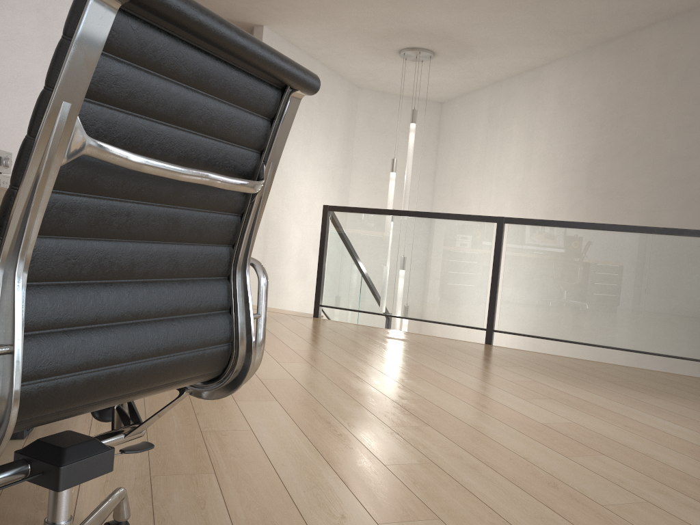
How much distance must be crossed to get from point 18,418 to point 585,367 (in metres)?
3.96

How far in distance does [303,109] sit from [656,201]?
369 centimetres

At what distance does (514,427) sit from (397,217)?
2788 millimetres

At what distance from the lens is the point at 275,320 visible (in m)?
4.99

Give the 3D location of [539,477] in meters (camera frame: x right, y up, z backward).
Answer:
(0.62, -0.70, -1.97)

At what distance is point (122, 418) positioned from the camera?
115cm

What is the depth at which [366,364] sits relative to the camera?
3529 mm

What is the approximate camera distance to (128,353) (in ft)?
2.85

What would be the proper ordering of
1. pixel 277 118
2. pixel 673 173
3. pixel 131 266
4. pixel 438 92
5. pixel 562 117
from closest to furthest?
pixel 131 266 → pixel 277 118 → pixel 673 173 → pixel 562 117 → pixel 438 92

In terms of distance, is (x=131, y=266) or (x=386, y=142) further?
(x=386, y=142)

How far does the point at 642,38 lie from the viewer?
5.06 m

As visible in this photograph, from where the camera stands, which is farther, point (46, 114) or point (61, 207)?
point (61, 207)

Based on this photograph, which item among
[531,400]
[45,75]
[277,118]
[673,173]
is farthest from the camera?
[673,173]

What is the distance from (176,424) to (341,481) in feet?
2.33

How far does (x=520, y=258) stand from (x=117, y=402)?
13.5 feet

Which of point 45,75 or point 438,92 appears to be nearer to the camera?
point 45,75

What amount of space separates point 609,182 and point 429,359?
2.60 meters

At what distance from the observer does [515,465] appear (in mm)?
2062

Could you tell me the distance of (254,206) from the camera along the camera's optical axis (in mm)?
1064

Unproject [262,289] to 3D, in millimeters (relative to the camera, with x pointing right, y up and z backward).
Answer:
(-164, -50, -1133)

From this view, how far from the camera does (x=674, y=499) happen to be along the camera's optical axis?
189 cm

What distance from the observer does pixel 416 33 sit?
569 cm

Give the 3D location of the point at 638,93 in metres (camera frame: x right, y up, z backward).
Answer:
(2.41, 1.40, -5.05)
